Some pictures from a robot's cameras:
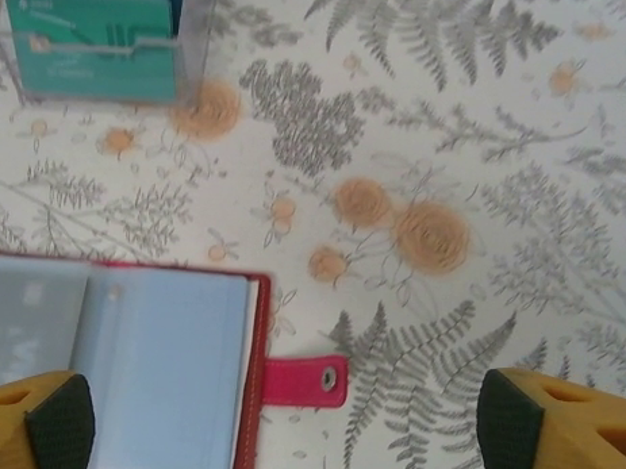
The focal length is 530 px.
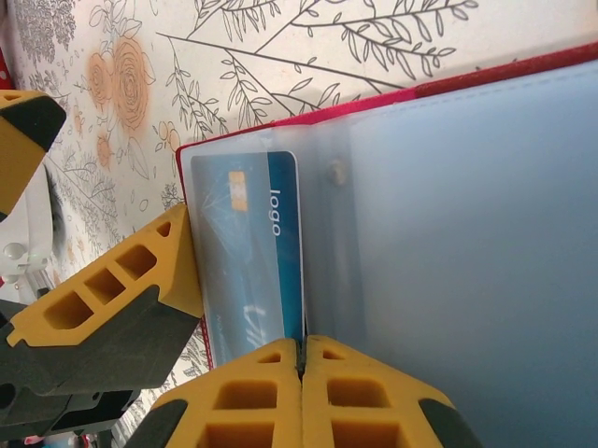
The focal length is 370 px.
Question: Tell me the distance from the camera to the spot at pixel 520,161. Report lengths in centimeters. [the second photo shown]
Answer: 6.5

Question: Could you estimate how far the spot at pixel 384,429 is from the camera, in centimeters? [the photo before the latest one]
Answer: 25.7

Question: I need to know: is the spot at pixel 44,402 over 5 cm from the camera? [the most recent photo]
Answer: Yes.

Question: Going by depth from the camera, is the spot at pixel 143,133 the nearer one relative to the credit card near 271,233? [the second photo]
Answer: No.

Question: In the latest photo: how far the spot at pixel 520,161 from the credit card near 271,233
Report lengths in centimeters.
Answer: 5.8

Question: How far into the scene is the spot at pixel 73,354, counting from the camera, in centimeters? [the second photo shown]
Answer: 9.8

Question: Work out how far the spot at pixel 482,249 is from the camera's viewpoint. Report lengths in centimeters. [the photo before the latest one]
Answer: 28.6

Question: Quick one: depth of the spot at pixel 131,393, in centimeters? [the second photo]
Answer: 14.0

